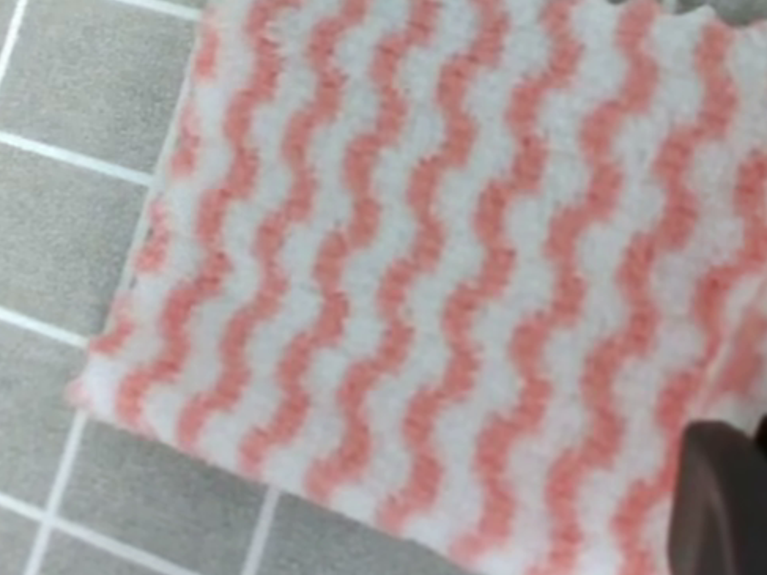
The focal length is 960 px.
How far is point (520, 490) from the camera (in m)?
0.18
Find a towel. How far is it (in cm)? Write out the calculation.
Pixel: (489, 232)
Edge pixels: (420, 542), (613, 3)
Size in the image = √((613 − 420)² + (542 − 3)²) = 573 px
True size ≈ 11.0 cm
Depth = focal length × true size ÷ size in the image = 960 × 11.0 ÷ 573 = 18.4 cm
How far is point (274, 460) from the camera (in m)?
0.19
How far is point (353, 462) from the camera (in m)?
0.19
